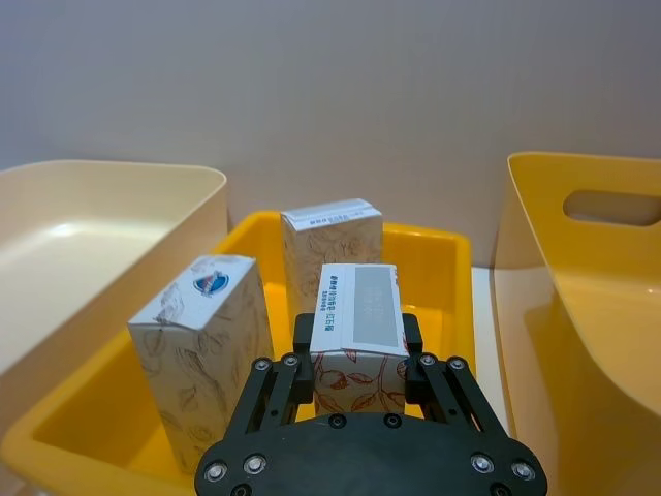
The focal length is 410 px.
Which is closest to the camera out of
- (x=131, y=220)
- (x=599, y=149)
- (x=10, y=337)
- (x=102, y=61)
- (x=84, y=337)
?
(x=84, y=337)

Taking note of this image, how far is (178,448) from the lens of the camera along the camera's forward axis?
7.87 inches

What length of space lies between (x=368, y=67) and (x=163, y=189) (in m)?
0.252

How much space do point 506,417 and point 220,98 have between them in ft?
1.184

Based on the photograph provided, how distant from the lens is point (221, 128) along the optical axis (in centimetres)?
40.8

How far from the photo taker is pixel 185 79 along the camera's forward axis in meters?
0.392

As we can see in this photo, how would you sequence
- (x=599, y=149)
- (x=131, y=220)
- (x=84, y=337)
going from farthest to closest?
(x=131, y=220)
(x=599, y=149)
(x=84, y=337)

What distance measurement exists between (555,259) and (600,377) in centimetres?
28.1

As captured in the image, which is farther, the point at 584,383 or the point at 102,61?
the point at 102,61

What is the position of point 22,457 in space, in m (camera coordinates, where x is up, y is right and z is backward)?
(-0.077, -0.114, -0.148)

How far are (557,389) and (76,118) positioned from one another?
50.7 cm

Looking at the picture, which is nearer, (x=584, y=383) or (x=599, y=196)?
(x=584, y=383)

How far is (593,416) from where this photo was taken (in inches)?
5.21

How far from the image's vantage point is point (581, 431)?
0.141 m

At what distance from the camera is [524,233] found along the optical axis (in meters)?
0.238

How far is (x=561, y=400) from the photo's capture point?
158mm

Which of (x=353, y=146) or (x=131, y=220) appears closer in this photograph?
(x=353, y=146)

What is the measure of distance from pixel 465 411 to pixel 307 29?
32.8 centimetres

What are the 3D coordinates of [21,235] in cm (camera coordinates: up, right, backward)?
(1.4, -33.7, -43.5)

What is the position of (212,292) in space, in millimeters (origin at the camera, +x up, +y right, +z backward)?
(-20, -54, -181)

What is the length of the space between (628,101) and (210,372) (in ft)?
1.187

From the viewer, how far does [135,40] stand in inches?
15.18

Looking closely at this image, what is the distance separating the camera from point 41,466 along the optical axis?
0.145m
